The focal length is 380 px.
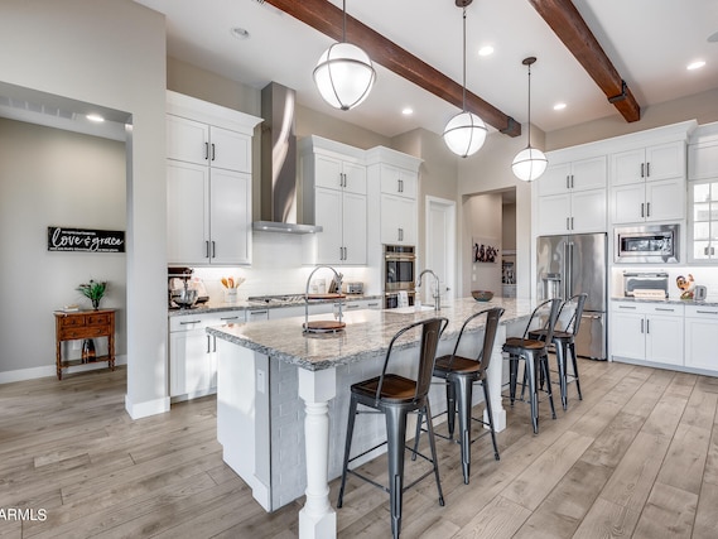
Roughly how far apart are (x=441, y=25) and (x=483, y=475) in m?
3.78

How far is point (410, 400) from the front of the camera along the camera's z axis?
1.87m

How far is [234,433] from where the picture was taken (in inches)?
93.4

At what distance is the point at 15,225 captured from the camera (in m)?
4.38

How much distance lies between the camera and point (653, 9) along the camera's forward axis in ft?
10.9

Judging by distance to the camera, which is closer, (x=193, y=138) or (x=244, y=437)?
(x=244, y=437)

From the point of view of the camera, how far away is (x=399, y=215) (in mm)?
5808

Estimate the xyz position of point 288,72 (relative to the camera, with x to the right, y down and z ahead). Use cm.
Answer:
(-82, -228, 441)

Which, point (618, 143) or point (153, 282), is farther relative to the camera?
point (618, 143)

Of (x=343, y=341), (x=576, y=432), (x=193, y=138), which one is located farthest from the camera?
(x=193, y=138)

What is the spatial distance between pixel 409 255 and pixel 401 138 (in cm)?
209

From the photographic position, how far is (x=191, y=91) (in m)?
4.26

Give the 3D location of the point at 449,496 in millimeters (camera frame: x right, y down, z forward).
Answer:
(516, 1291, 2152)

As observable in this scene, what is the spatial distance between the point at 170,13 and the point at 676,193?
6.02 meters

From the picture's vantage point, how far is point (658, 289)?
5.05m

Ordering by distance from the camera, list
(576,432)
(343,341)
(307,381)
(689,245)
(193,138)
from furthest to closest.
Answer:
(689,245)
(193,138)
(576,432)
(343,341)
(307,381)

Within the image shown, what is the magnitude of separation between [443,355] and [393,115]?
4.05 m

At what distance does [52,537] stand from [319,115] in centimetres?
516

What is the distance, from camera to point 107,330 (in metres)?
4.71

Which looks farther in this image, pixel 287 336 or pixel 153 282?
pixel 153 282

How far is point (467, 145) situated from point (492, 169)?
12.0 feet

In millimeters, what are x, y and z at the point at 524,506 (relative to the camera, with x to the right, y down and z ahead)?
(903, 1296, 2064)

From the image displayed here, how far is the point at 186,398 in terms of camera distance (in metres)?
3.73
